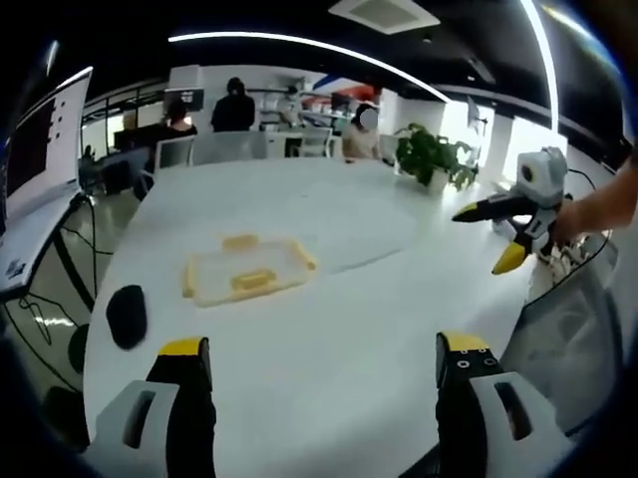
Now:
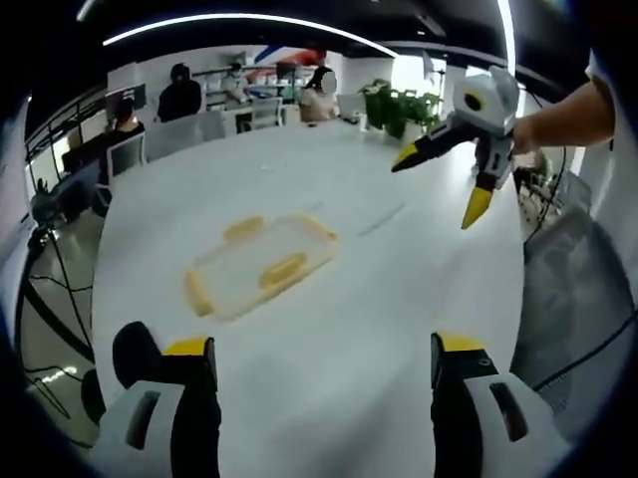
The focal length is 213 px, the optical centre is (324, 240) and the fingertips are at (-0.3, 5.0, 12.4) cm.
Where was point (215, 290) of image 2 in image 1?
[200, 282]
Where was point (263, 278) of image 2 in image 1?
[234, 281]
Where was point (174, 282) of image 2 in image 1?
[176, 268]
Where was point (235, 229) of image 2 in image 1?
[233, 241]
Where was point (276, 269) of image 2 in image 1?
[246, 278]
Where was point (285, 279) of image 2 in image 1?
[255, 288]
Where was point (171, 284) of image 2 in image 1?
[173, 269]
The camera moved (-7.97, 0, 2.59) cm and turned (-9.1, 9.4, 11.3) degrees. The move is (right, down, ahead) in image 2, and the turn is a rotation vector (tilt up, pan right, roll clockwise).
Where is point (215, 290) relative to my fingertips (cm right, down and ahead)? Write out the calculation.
Same point in image 1: (200, 282)
Lens distortion: too large to triangulate
Estimated depth ≈ 21.8 cm
Right of the camera ≈ -12.6 cm
Down from the camera ≈ 5.8 cm
Offset = (right, down, depth) - fingertips = (-12.6, 5.8, 21.8) - (-0.3, 5.0, 12.4) = (-12.3, 0.8, 9.4) cm
Between the fingers? no
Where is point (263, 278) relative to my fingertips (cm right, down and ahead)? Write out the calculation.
Same point in image 1: (234, 281)
Lens distortion: too large to triangulate
Estimated depth ≈ 20.3 cm
Right of the camera ≈ -6.0 cm
Down from the camera ≈ 3.8 cm
Offset = (right, down, depth) - fingertips = (-6.0, 3.8, 20.3) - (-0.3, 5.0, 12.4) = (-5.7, -1.2, 7.9) cm
Between the fingers? no
